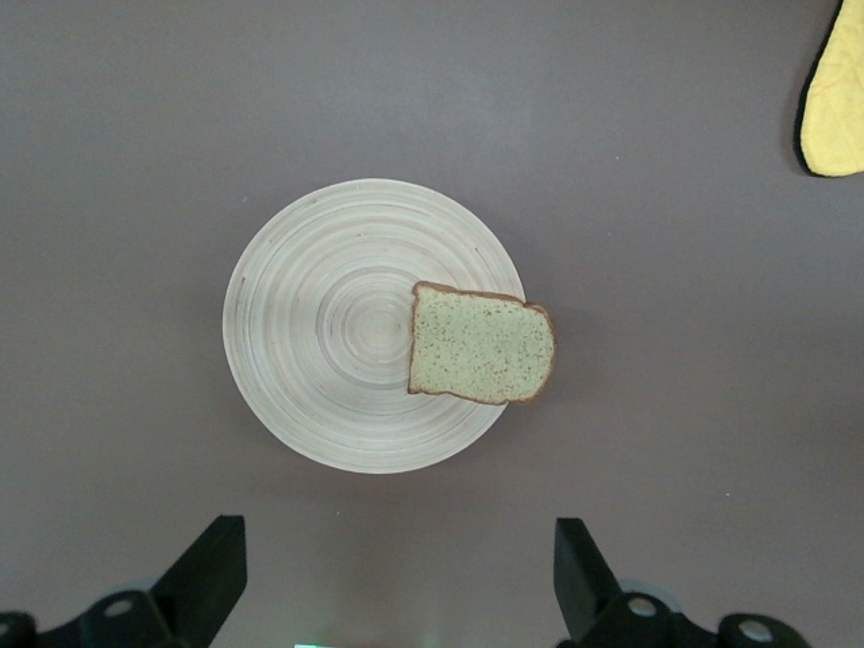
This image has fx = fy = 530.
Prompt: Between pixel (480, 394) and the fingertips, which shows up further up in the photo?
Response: pixel (480, 394)

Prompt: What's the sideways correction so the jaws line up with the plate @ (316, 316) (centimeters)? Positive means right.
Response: -11.2

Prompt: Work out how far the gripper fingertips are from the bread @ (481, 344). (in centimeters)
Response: 35.4

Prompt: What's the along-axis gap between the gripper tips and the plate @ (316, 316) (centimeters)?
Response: 37.3

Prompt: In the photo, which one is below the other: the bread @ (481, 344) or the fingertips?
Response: the fingertips

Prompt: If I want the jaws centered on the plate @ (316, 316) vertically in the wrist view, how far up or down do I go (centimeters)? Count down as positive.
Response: -4.3

